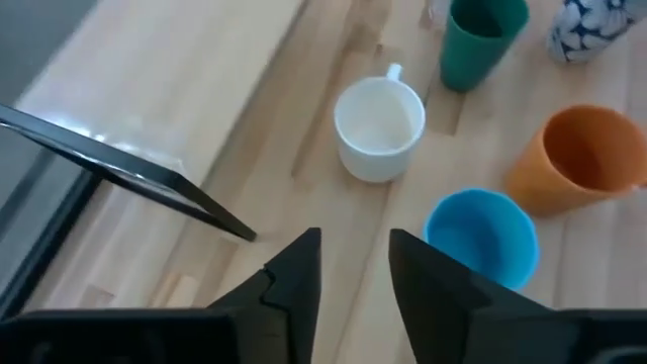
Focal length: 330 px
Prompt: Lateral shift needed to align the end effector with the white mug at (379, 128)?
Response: 50 mm to the right.

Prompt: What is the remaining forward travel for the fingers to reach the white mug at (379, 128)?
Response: 278 mm.

